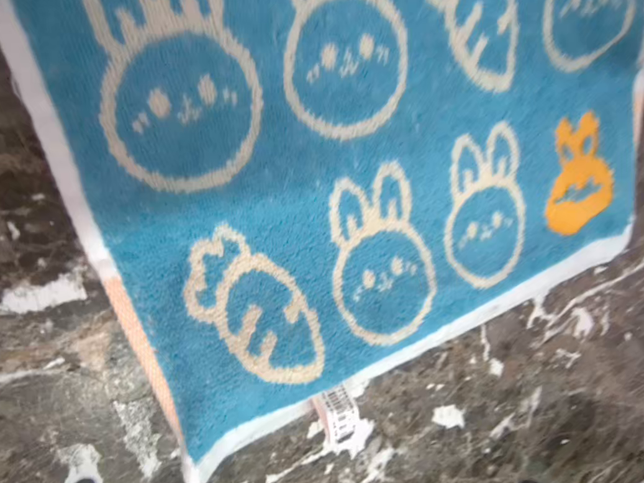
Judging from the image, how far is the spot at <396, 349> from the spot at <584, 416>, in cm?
Best guess: 20.0 cm.
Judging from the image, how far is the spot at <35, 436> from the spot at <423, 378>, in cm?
Best guess: 17.4 cm.
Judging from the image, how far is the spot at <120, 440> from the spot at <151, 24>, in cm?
Best guess: 13.8 cm.
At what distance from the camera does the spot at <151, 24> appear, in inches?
Depth: 5.0 in.
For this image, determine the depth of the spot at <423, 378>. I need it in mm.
I'd estimate 219 mm.
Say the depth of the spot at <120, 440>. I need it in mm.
Estimated at 154 mm.
